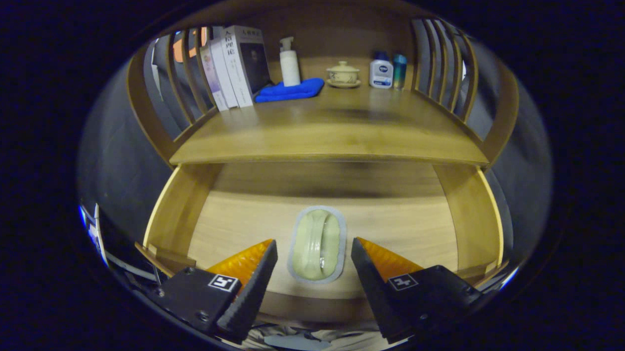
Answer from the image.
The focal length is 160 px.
distance camera the pale green oval dish @ (x=316, y=245)
Answer: 19.8 centimeters.
distance camera point (x=258, y=181)
Answer: 29.8 centimeters.
distance camera point (x=199, y=156)
Answer: 19.3 centimeters.
distance camera point (x=322, y=259)
Answer: 18.7 centimeters.
distance camera point (x=386, y=83)
Answer: 32.2 centimeters.
distance camera point (x=255, y=86)
Answer: 30.1 centimeters.
depth from camera for point (x=321, y=259)
Answer: 18.7 centimeters.
